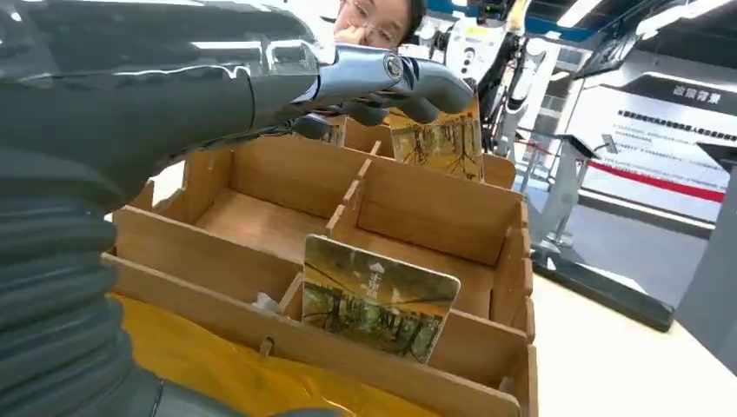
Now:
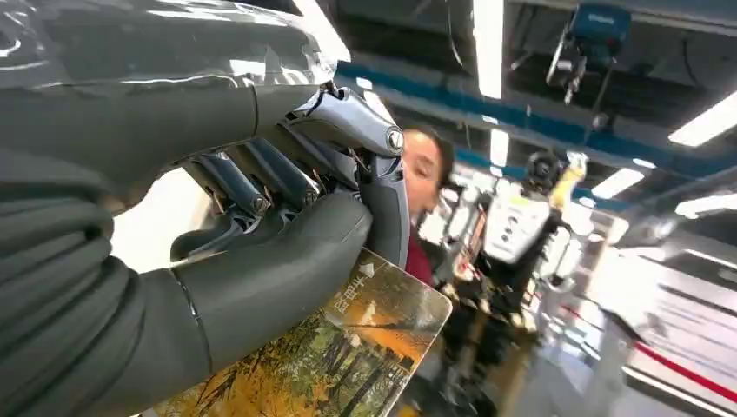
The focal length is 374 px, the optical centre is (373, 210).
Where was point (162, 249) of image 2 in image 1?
hidden
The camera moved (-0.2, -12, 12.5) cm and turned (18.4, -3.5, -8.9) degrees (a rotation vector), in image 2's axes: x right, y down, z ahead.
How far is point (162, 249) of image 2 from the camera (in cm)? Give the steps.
Same point in image 1: hidden, so can't triangulate
Estimated depth ≈ 51.6 cm
